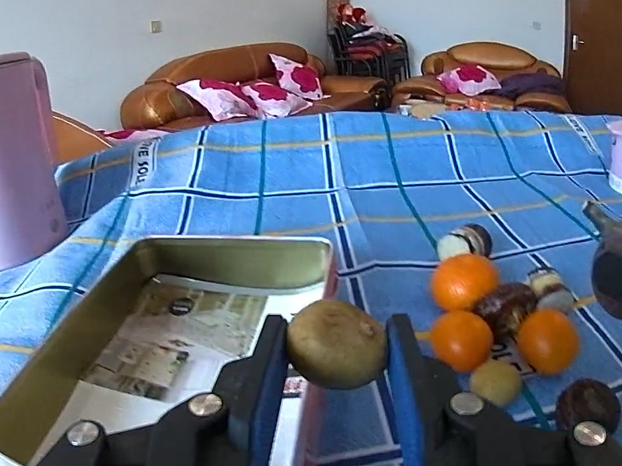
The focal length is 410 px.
> Mirror the photo across its vertical centre line. From the brown kiwi @ (336, 342), which way is the dark fruit @ (588, 404) now, left or right?
Left
> If someone behind the camera can't find the dark fruit @ (588, 404), should I say check to the left or right of the brown kiwi @ (336, 342)?
Right
